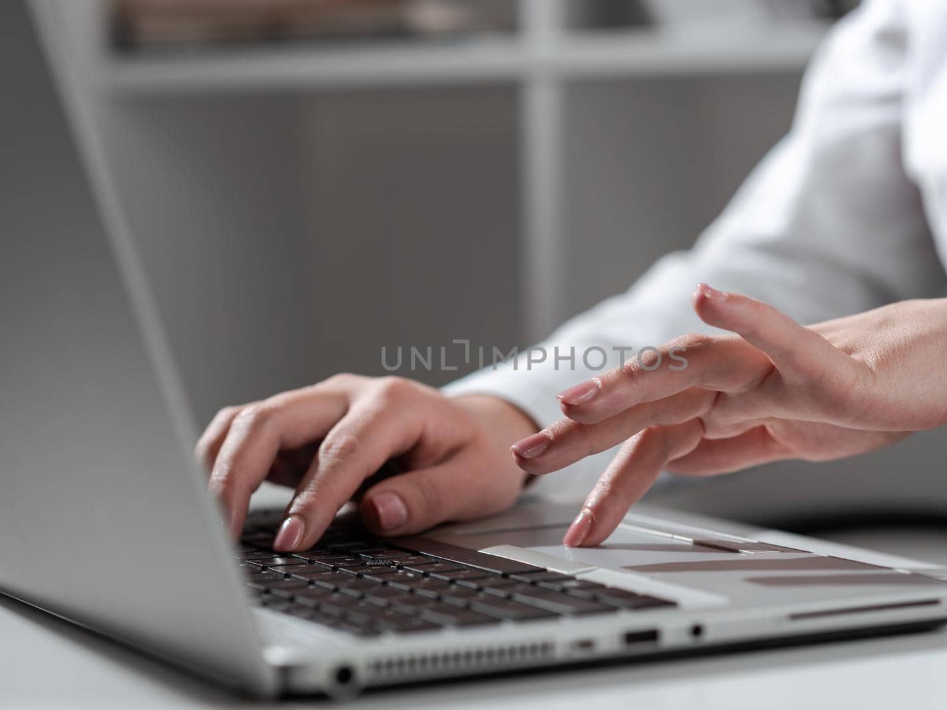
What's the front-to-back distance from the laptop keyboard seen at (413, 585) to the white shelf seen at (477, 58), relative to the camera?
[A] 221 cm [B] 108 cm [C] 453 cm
[B]
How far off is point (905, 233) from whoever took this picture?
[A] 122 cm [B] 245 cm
[A]
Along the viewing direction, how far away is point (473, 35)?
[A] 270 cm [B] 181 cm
[B]
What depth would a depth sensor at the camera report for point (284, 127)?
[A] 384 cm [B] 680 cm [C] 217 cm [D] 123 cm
[C]
